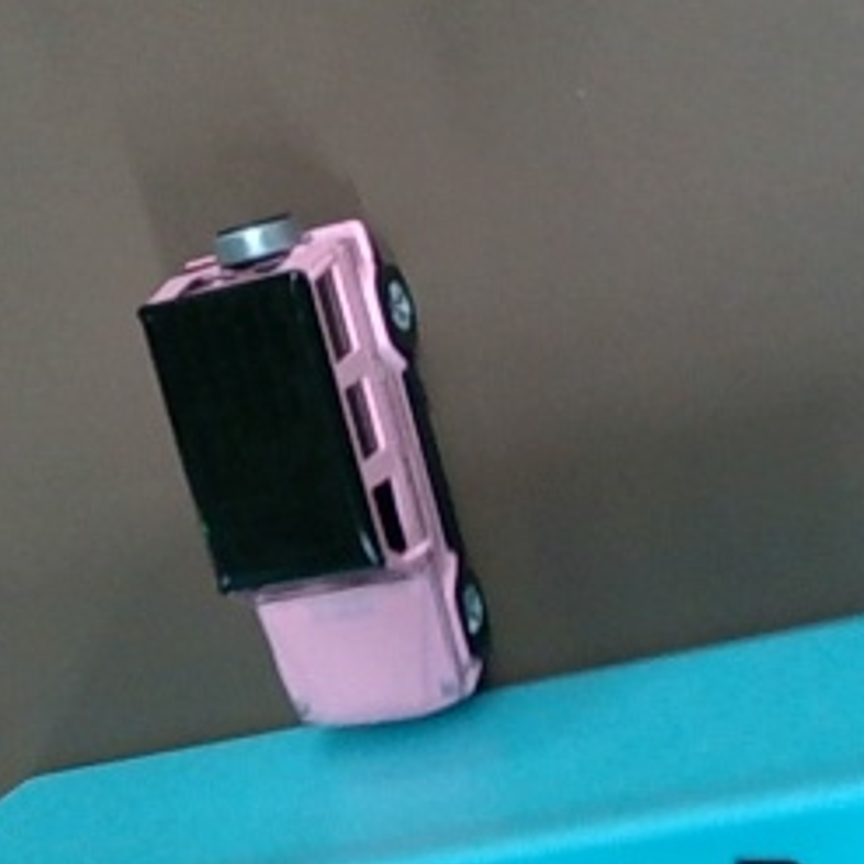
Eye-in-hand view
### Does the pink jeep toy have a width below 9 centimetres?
yes

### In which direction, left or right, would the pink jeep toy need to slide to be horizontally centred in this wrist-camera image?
right

